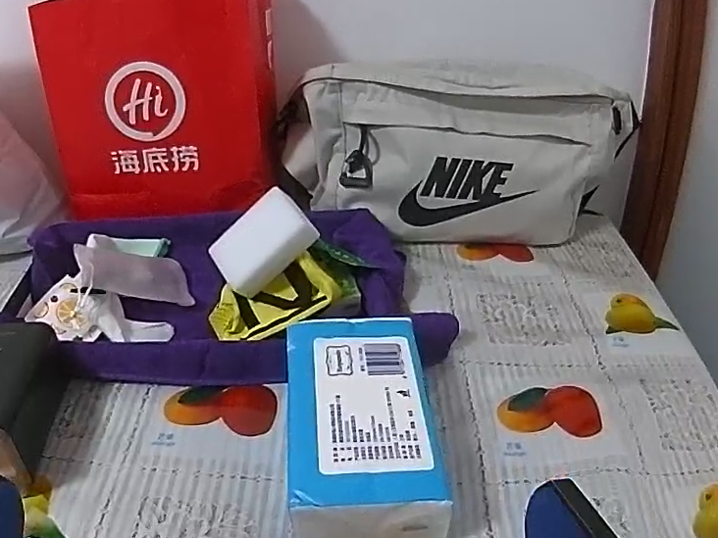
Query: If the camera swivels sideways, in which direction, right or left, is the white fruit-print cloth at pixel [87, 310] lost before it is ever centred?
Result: Right.
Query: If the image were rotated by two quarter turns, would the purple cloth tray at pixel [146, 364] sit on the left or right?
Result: Right.
